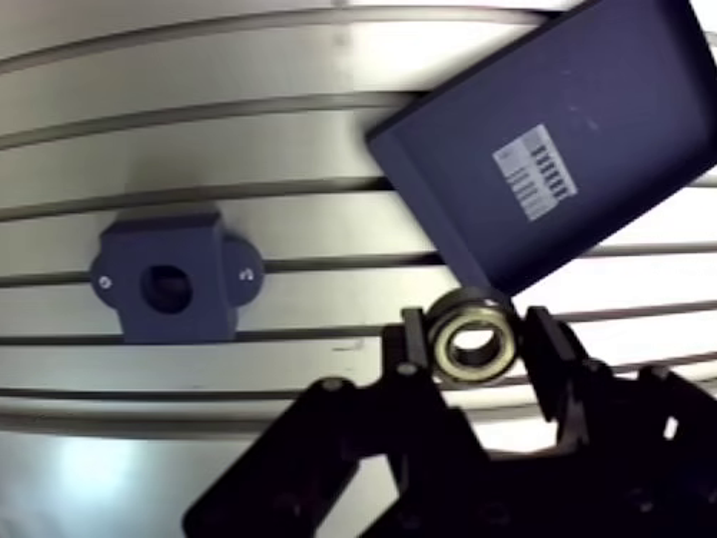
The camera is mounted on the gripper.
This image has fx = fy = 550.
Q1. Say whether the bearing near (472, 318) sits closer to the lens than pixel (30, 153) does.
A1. yes

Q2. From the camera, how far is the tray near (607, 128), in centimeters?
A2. It's about 30.3 cm away.

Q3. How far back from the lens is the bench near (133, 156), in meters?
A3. Looks like 0.310 m.

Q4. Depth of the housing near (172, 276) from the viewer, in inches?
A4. 13.2 in.

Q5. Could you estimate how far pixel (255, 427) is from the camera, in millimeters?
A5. It's about 389 mm away.

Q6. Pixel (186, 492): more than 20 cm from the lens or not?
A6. yes

